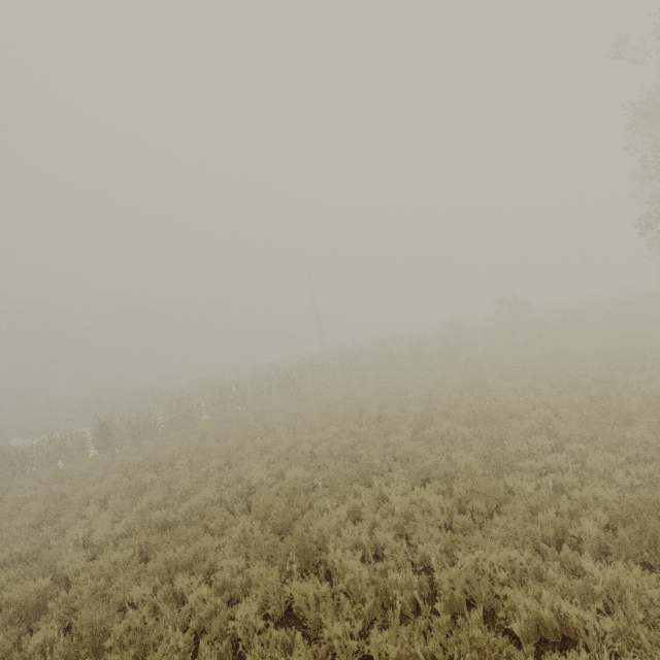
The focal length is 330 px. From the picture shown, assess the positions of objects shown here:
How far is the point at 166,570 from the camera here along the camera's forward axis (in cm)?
578

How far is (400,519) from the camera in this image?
606 cm

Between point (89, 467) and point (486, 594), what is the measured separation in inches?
597

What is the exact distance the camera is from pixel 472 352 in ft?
75.8

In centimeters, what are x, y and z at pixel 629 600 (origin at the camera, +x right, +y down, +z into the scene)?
(326, 295, 359)

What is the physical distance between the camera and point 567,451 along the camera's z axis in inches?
293

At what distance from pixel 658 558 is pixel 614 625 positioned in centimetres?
154

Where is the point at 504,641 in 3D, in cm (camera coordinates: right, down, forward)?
(202, 360, 381)

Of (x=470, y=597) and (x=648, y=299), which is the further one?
(x=648, y=299)

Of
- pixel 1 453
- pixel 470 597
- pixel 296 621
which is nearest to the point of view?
pixel 470 597

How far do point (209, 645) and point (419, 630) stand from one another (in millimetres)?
2725

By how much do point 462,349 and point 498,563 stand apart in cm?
1981

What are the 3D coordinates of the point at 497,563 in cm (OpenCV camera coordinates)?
(220, 306, 432)

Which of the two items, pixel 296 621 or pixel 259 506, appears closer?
pixel 296 621

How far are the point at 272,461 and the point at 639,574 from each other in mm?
8635

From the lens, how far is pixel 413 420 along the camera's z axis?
11078 mm

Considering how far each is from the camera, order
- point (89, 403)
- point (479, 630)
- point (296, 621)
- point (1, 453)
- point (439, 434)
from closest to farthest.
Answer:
point (479, 630), point (296, 621), point (439, 434), point (1, 453), point (89, 403)

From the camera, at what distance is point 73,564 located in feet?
21.4

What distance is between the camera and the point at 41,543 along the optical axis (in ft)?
25.5

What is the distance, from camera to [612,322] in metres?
22.7

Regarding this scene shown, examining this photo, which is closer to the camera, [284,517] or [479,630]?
[479,630]

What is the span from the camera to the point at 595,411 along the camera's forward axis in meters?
8.98
